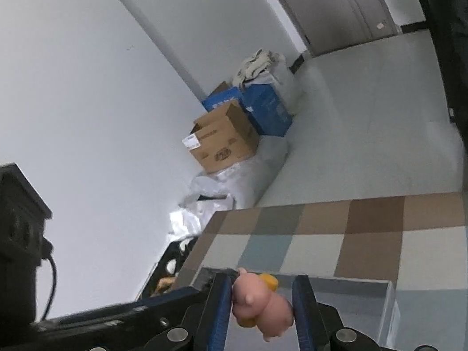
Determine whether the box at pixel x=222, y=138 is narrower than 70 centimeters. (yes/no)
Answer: Yes.
